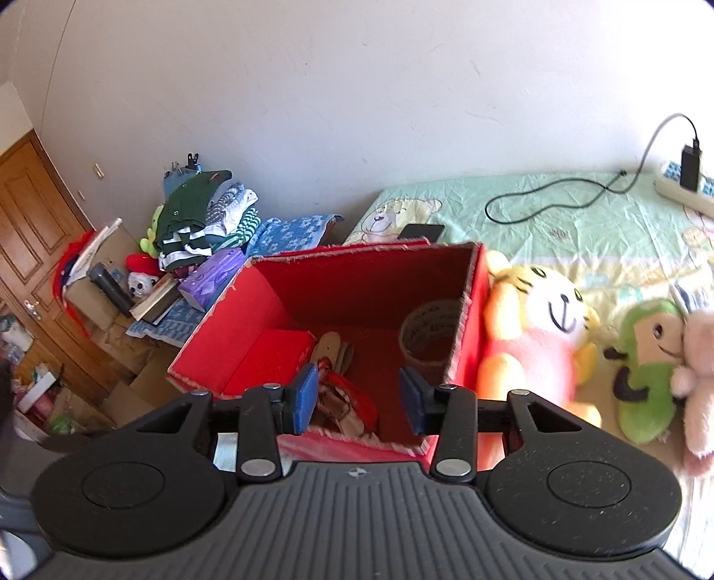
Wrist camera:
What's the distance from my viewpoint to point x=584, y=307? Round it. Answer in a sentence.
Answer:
Relative to the camera, point x=584, y=307 sits at a depth of 10 in.
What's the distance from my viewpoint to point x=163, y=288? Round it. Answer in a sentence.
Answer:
Relative to the camera, point x=163, y=288 sits at a depth of 32 in.
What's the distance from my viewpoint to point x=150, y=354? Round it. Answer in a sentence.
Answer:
Relative to the camera, point x=150, y=354 sits at a depth of 44 in.
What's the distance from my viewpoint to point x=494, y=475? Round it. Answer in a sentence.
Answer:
Relative to the camera, point x=494, y=475 sits at a depth of 2 in.
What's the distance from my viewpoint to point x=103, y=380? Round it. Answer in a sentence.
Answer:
Relative to the camera, point x=103, y=380 sits at a depth of 74 in.
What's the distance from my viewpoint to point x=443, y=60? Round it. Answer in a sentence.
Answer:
Relative to the camera, point x=443, y=60 sits at a depth of 19 in.
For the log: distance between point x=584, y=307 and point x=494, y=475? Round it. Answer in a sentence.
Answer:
Measured point to point, point x=584, y=307 and point x=494, y=475 are 11 in apart.
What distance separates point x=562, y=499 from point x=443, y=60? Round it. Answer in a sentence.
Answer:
Point x=562, y=499 and point x=443, y=60 are 25 in apart.
